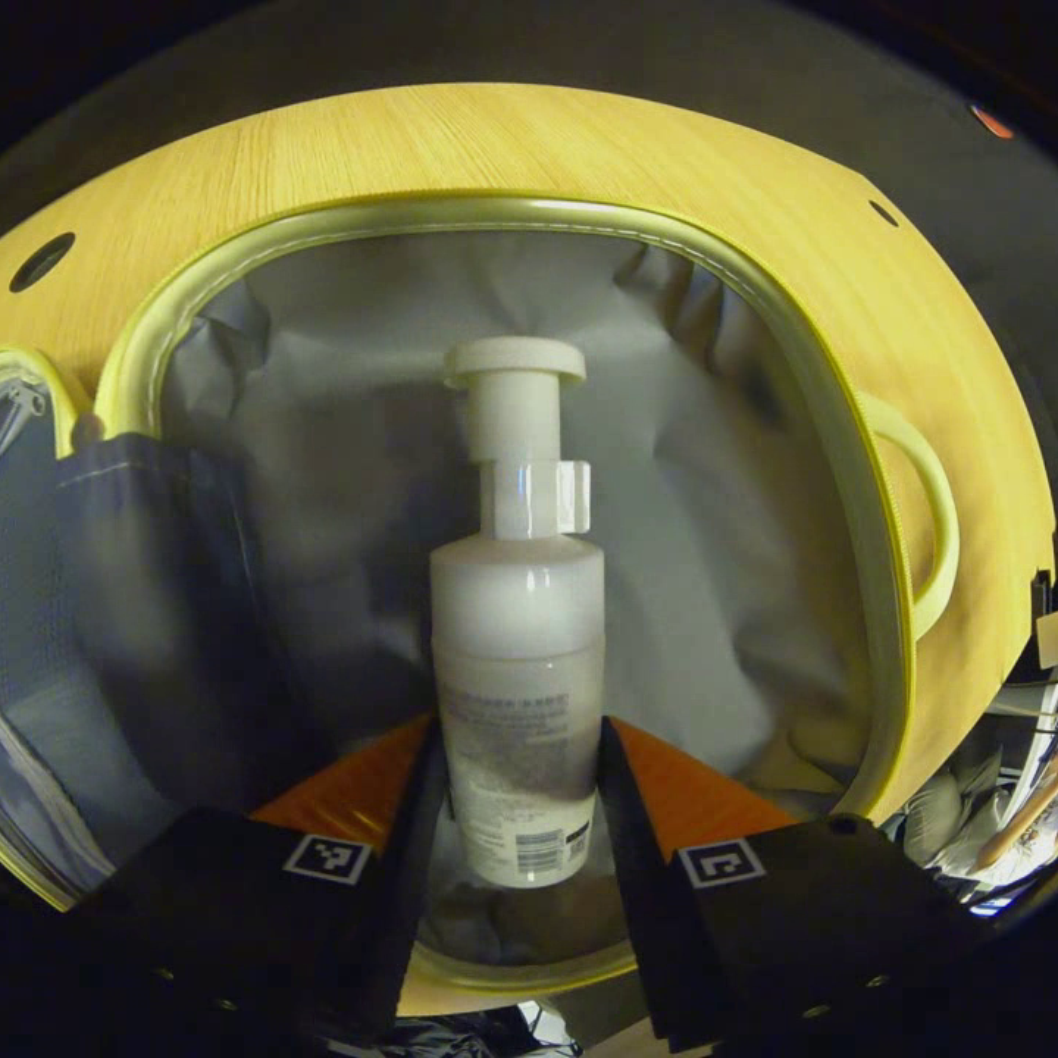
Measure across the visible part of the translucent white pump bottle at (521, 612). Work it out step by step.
Actual size ≈ 3.6 cm
Endpoints: (432, 612), (603, 612)
Apparent size = 603 - 432 = 171 px
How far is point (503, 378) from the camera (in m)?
0.092
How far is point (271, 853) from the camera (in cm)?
5.4
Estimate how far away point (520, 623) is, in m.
0.090
